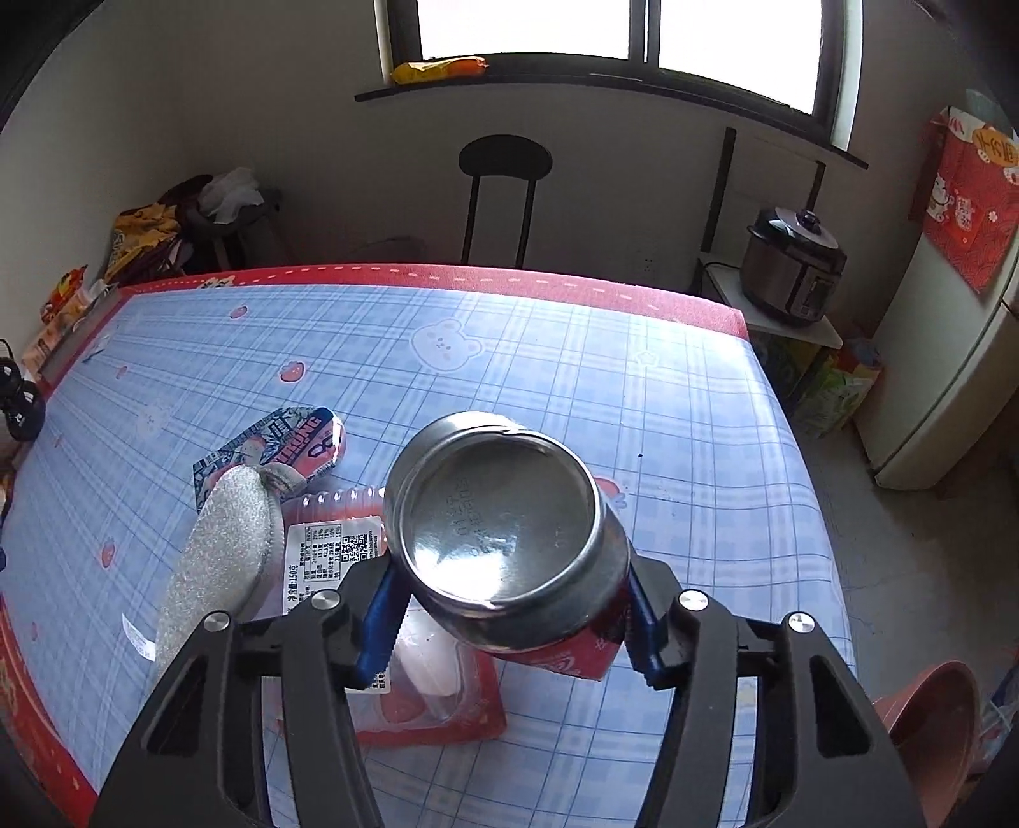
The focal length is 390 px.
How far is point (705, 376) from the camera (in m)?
0.281
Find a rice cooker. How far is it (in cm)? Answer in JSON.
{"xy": [793, 268], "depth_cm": 68.5}
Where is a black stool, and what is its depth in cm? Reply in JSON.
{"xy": [502, 166], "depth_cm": 79.9}
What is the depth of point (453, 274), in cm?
38.6
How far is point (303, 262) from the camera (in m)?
1.220
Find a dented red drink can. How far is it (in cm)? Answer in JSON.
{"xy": [497, 516], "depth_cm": 9.3}
